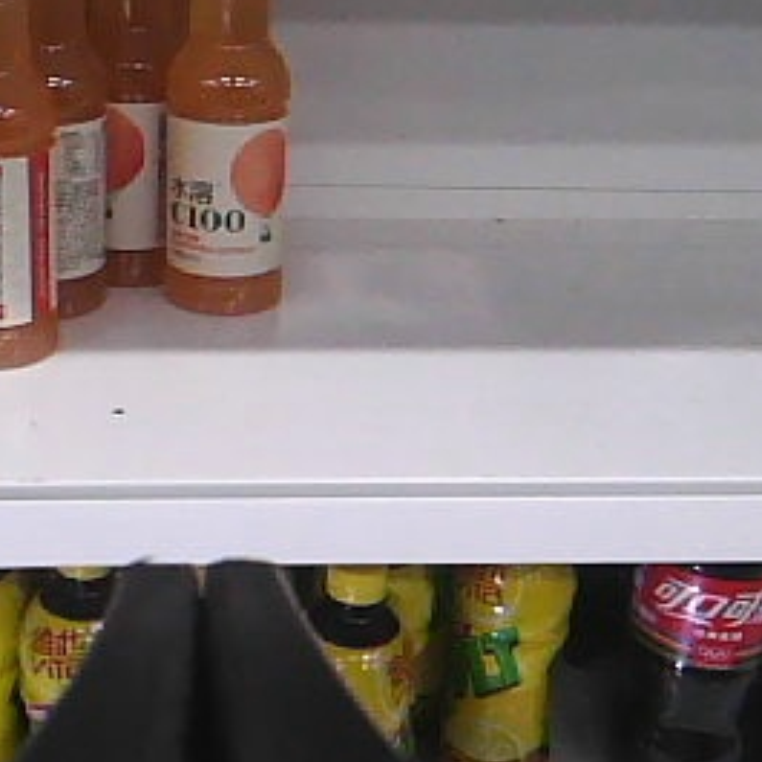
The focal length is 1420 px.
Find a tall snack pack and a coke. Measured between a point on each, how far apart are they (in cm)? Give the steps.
Tall snack pack: pixel (507, 628), depth ≈ 78.2 cm
Coke: pixel (705, 616), depth ≈ 78.2 cm
Difference in the image plane ≈ 10.8 cm
Depth difference = 78.2 − 78.2 = 0.0 cm
Total distance = √(difference in the image plane² + depth difference²) = √(10.8² + 0.0²) = 10.8 cm
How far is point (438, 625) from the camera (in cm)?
81.7
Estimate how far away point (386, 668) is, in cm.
70.1
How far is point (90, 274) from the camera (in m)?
0.736
